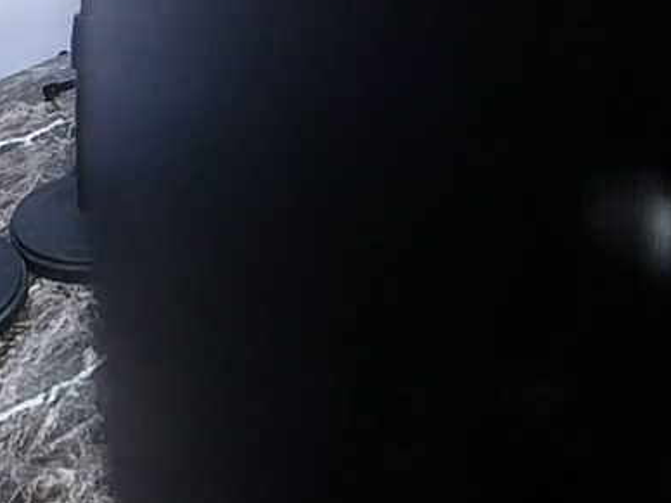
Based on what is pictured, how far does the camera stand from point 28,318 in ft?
0.994

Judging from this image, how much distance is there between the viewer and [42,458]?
236mm

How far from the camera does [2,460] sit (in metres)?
0.229

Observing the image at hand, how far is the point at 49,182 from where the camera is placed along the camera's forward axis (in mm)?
390

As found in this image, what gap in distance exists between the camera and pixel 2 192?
1.308 feet

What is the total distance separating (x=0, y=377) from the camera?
265 millimetres

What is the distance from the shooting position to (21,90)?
21.85 inches

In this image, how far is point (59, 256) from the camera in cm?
32.9

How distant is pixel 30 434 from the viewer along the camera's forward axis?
0.798 ft
